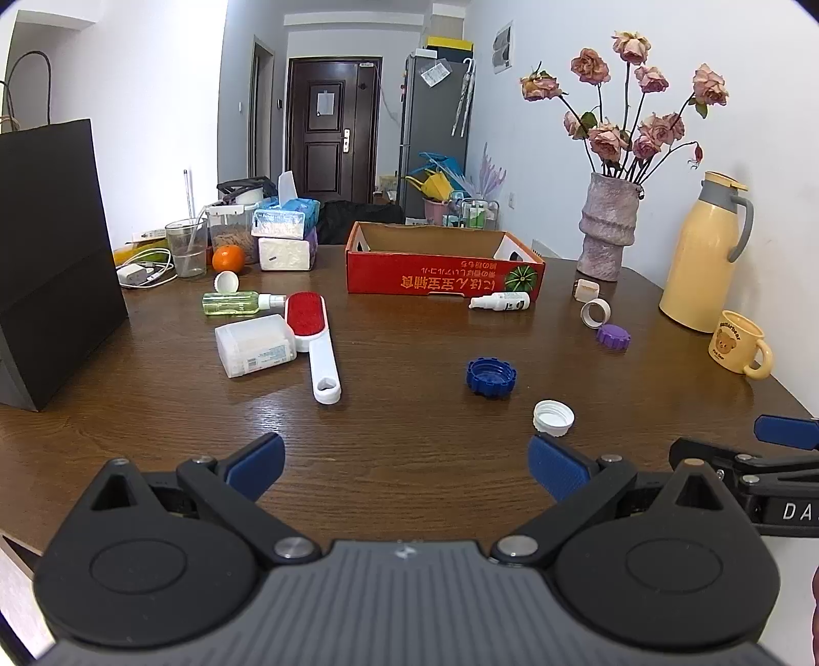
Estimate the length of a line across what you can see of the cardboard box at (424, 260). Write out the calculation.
Real size ≈ 32.7 cm
Edges: (346, 257), (544, 265)
Size in pixels = √((544 - 346)² + (265 - 257)²) = 198 px
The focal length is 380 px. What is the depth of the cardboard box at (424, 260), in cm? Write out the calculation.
Depth = focal length · real size / size in pixels = 380 · 32.7 / 198 = 62.8 cm
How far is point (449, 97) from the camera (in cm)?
275.3
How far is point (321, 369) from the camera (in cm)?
38.7
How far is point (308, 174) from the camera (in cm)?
452.7
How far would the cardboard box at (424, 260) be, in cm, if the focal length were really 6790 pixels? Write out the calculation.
Depth = focal length · real size / size in pixels = 6790 · 32.7 / 198 = 1121.4 cm
